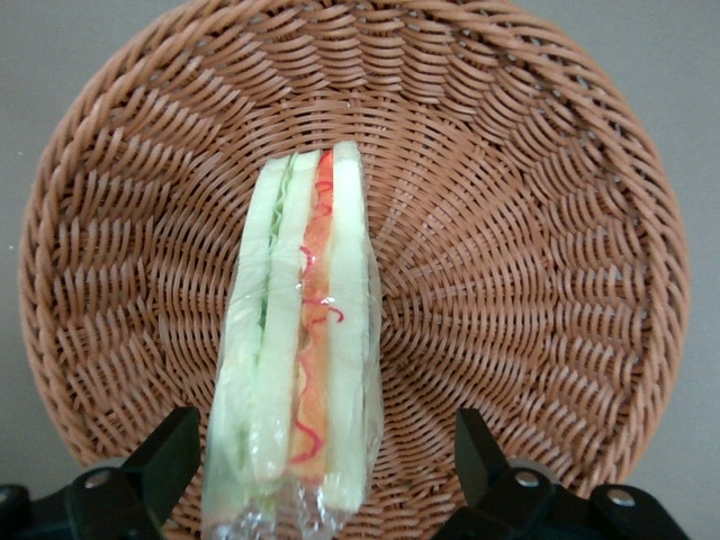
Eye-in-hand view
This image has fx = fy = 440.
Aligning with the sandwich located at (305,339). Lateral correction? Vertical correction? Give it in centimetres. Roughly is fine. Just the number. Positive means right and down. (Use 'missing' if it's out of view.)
[-1, -3]
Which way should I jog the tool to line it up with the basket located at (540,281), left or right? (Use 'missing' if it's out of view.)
right
